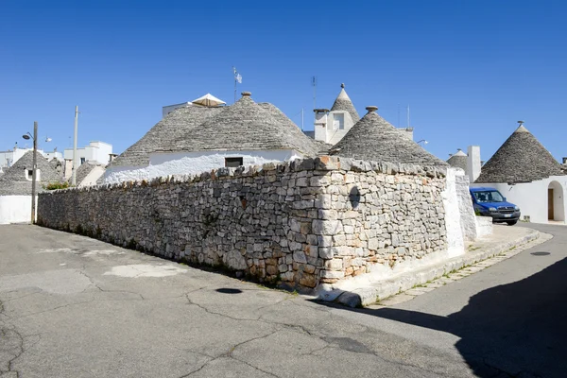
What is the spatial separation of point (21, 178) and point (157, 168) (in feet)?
89.7

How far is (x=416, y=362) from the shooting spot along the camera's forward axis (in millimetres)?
4168

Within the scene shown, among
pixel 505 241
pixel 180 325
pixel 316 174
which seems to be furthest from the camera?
pixel 505 241

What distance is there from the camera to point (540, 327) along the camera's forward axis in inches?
208

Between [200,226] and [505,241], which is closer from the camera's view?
[200,226]

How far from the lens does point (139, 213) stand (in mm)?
12820

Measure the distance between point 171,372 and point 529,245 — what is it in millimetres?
13738

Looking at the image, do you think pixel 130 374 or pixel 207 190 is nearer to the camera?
pixel 130 374

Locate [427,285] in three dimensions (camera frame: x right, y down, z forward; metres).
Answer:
(2.82, 1.89, 8.00)

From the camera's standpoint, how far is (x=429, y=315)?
5977mm

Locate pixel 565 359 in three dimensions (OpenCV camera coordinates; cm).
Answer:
(291, 176, 423)

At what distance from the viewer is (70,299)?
638cm

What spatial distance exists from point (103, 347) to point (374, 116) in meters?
14.1

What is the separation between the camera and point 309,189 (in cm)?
701

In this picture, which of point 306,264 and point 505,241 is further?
point 505,241

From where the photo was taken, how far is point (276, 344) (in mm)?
4586

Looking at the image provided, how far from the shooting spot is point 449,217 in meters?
10.6

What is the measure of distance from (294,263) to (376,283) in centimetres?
153

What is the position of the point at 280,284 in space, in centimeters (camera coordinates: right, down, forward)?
(-6, 176, 749)

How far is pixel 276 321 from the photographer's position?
5.44m

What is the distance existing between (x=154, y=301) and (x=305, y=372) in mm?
3253

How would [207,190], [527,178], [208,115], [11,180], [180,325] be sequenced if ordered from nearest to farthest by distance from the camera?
[180,325], [207,190], [208,115], [527,178], [11,180]

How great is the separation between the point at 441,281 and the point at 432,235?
5.19 ft
